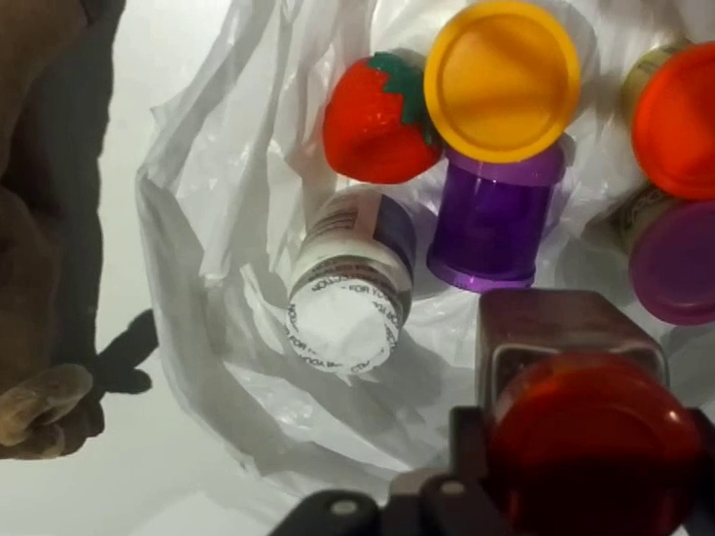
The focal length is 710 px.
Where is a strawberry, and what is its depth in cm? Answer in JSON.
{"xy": [382, 144], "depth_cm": 25.6}
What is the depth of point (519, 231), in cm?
27.7
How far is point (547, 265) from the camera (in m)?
0.312
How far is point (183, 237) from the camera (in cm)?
25.1
